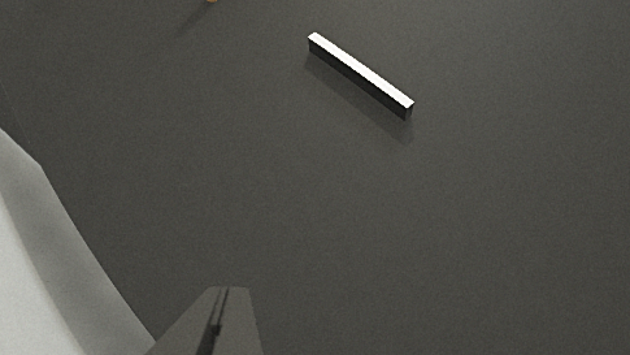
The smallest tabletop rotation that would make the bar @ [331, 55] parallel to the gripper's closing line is 46 degrees.
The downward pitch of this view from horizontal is 62 degrees.
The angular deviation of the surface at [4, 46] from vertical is 90 degrees.
